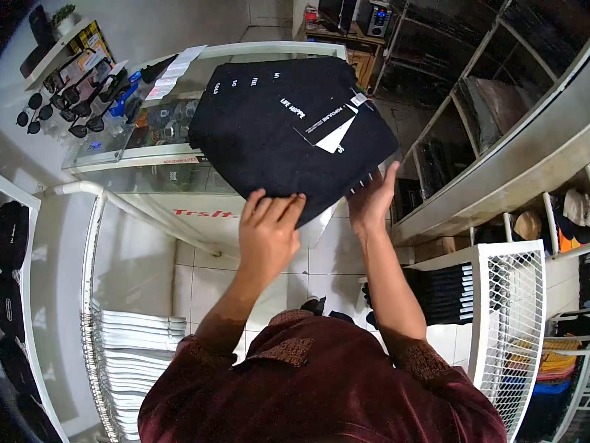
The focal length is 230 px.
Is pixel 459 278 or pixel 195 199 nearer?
pixel 459 278

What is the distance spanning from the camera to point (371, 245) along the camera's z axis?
353 millimetres

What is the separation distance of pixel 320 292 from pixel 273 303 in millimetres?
307

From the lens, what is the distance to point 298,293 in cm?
139.3

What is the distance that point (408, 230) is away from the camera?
1267 millimetres

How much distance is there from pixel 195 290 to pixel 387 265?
1369 mm

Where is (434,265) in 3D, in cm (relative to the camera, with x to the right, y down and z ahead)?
(44.0, 14.1, 61.6)

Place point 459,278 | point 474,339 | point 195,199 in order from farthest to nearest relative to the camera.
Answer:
point 195,199 > point 459,278 > point 474,339

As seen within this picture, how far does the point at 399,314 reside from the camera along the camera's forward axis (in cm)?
33.3

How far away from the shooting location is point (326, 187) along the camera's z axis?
1.218 feet

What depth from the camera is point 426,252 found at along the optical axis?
132.7cm

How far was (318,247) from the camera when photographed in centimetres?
148.5

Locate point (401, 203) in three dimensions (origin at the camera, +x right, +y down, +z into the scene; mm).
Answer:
(741, -127, 1453)

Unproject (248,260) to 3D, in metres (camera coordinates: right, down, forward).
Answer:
(-0.068, 0.056, 0.323)

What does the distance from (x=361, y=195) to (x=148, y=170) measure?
26.05 inches

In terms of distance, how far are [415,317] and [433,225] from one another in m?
0.898

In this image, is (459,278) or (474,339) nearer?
(474,339)

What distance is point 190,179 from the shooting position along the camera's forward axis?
2.153 feet

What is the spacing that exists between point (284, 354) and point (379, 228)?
236mm

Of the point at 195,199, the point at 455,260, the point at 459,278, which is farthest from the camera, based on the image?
the point at 195,199

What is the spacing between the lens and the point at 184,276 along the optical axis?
1392 millimetres

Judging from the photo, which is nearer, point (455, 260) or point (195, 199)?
point (455, 260)

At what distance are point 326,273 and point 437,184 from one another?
888mm
